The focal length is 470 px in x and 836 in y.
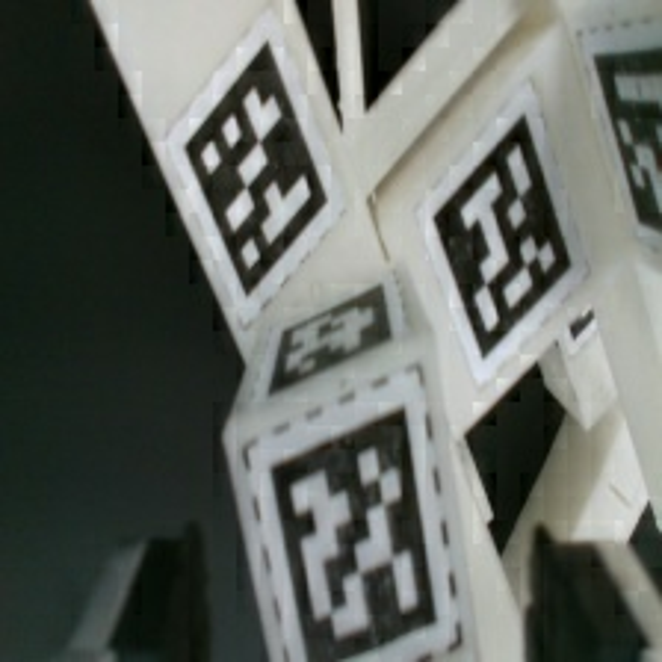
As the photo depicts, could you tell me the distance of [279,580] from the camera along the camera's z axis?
7.4 cm

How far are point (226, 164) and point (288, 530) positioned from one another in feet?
0.147

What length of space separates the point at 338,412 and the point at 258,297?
3.4 centimetres

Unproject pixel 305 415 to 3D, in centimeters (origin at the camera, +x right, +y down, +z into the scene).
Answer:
(-0.5, 0.8, 7.1)

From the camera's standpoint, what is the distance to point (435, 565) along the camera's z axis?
74 millimetres

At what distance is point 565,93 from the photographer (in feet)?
0.297

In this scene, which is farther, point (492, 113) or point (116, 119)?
point (116, 119)

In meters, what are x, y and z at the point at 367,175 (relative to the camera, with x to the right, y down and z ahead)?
(0.007, -0.018, 0.100)

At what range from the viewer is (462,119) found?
96 mm

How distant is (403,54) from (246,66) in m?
0.102

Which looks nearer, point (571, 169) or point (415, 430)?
point (415, 430)

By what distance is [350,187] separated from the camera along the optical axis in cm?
9.6

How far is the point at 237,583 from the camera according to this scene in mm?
219

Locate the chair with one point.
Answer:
[497, 231]

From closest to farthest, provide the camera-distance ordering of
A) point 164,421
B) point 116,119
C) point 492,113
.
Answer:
point 492,113
point 116,119
point 164,421

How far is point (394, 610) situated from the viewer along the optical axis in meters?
0.075

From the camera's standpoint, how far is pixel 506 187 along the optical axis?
0.309 ft
